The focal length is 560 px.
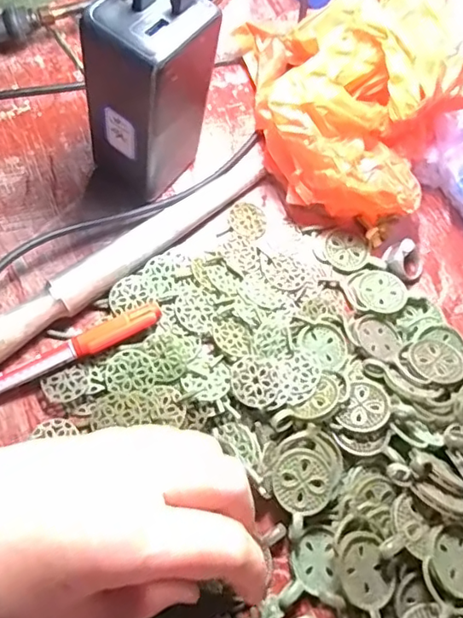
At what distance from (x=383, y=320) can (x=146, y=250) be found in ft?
0.482

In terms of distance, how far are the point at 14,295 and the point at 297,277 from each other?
169 millimetres

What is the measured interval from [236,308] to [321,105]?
0.125 m

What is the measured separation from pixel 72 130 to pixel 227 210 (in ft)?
0.394

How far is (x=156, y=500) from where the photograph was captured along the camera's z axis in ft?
0.733

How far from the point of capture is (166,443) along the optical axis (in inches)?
10.04

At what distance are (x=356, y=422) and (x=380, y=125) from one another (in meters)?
0.177

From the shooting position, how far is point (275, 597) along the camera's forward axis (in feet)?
0.964

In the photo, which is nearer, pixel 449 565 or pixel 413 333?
pixel 449 565

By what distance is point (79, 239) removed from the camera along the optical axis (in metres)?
0.339

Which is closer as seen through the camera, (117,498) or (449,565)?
(117,498)

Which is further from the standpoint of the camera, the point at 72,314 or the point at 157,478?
the point at 72,314

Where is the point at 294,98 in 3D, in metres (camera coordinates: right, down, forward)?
(0.036, -0.118, 0.303)

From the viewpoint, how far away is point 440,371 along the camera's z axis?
12.69 inches

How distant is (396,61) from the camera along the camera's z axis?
1.017 feet

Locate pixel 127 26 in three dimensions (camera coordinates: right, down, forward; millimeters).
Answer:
(-47, -127, 233)

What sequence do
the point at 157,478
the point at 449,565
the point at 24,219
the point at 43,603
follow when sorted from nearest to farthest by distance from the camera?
the point at 43,603 < the point at 157,478 < the point at 449,565 < the point at 24,219

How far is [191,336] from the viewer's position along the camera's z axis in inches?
12.62

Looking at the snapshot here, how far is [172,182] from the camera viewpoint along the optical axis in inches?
14.17

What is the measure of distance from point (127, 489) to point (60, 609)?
44 millimetres

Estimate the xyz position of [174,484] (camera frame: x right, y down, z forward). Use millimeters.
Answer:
(-23, 67, 233)

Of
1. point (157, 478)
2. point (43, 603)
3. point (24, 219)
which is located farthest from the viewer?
point (24, 219)

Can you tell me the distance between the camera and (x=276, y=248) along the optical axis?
1.169 feet
